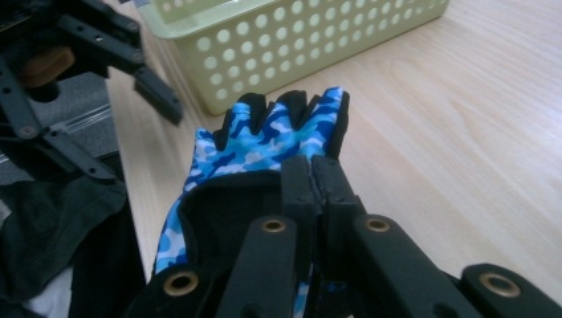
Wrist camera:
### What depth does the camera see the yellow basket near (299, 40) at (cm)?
23.5

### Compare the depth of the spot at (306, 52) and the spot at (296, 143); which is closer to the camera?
spot at (296, 143)

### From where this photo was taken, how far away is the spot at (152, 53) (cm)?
32.6

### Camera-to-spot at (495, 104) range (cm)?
22.6

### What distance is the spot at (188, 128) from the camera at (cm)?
25.0

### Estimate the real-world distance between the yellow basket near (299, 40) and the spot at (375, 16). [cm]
7.9

